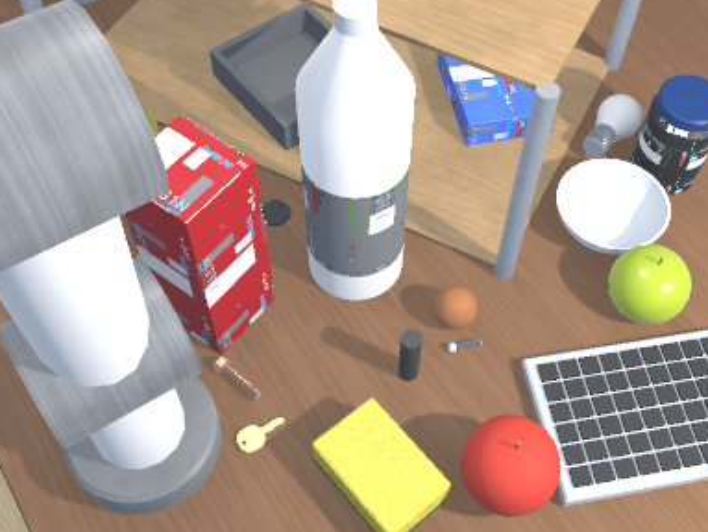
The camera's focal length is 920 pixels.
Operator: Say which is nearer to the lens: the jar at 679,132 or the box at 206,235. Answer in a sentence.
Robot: Comparing the jar at 679,132 and the box at 206,235, the smaller distance from the camera belongs to the box.
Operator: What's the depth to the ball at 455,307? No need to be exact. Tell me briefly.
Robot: The ball at 455,307 sits 31 inches from the camera.
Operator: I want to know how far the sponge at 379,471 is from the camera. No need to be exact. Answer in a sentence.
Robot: The camera sees the sponge at 379,471 at a depth of 28 inches.
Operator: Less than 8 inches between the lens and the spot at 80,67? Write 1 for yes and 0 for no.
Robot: 0
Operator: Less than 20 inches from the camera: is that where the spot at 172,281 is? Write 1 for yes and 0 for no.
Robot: 0
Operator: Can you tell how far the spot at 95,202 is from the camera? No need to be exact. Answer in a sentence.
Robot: Measured from the camera, the spot at 95,202 is 15 inches away.
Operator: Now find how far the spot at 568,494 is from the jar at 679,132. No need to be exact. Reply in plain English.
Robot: Straight-line distance, the jar at 679,132 to the spot at 568,494: 14 inches.
